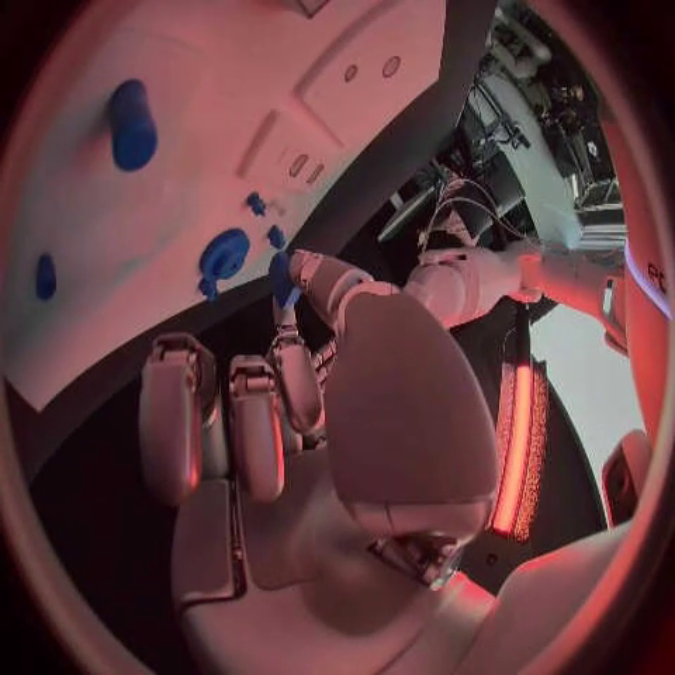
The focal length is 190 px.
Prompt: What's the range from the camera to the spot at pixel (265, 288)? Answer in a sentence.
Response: It's roughly 404 mm from the lens.

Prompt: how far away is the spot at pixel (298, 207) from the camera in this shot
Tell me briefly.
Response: About 236 mm.

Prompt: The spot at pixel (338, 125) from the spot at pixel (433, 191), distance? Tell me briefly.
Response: 1458 mm

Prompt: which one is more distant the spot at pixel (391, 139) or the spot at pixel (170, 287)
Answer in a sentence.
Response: The spot at pixel (391, 139) is further.

